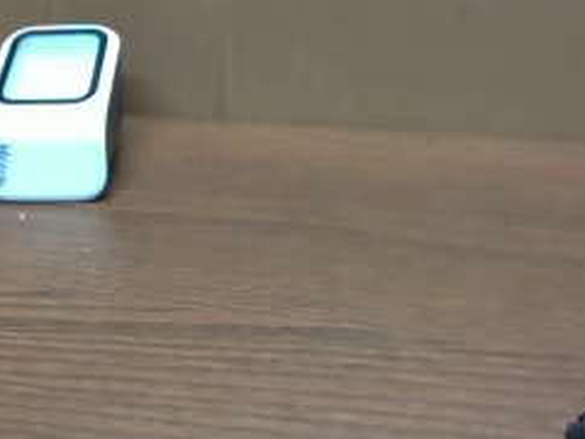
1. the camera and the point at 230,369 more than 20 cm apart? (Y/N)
Y
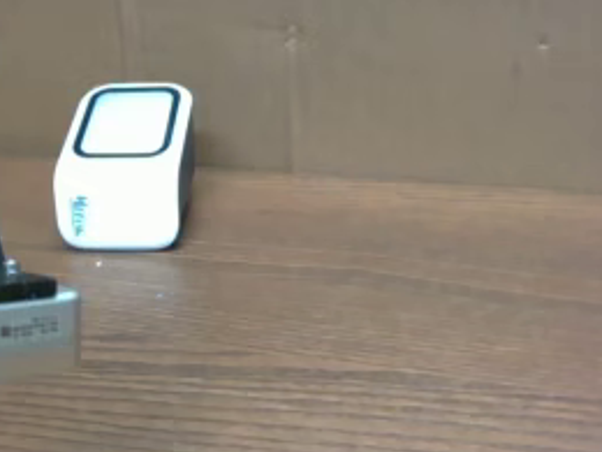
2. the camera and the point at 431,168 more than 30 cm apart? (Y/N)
Y
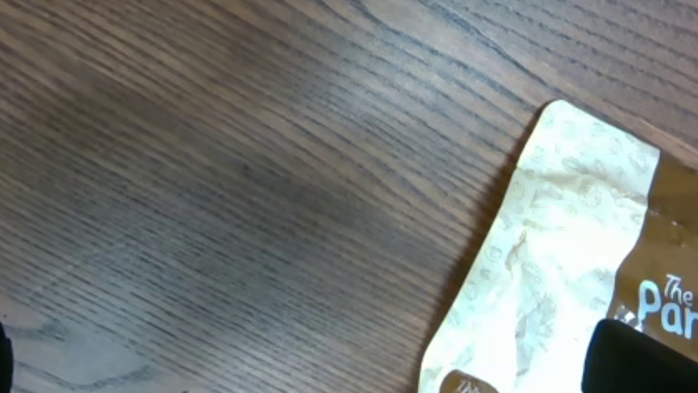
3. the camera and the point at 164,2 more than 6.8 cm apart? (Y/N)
Y
